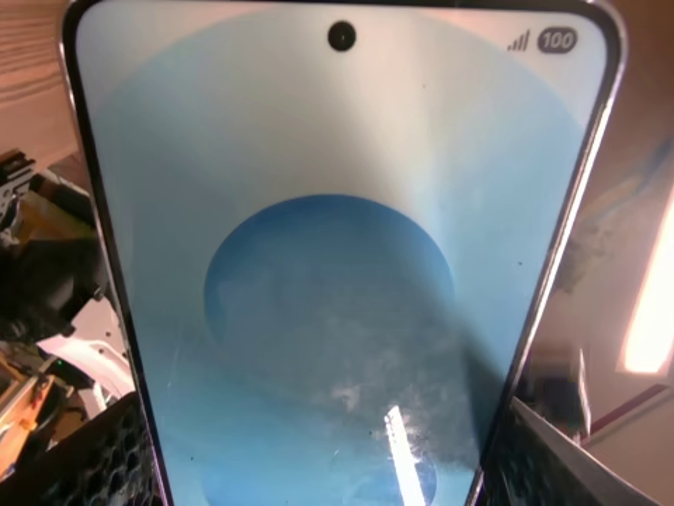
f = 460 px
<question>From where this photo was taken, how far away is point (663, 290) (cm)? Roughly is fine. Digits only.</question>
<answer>285</answer>
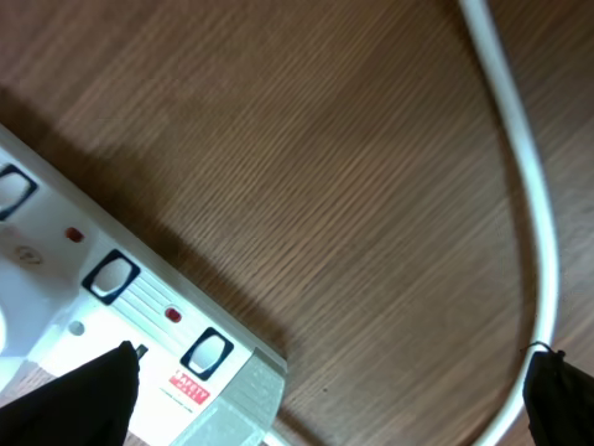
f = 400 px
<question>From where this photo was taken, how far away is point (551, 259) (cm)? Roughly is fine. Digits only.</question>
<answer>19</answer>
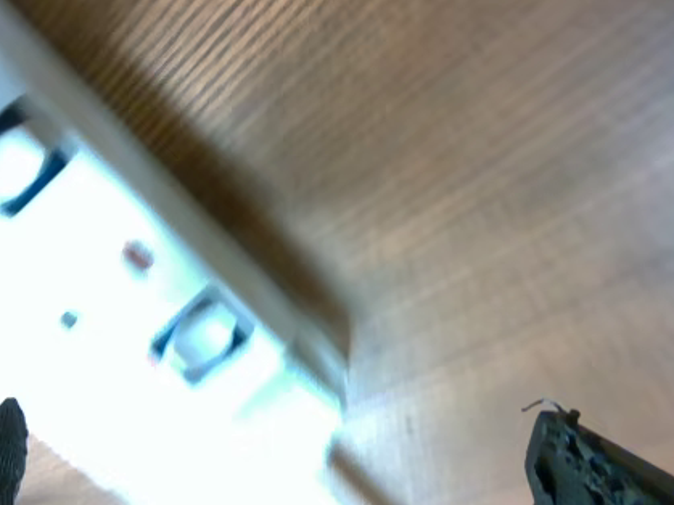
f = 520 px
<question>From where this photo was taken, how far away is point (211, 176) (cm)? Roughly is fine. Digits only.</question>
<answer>12</answer>
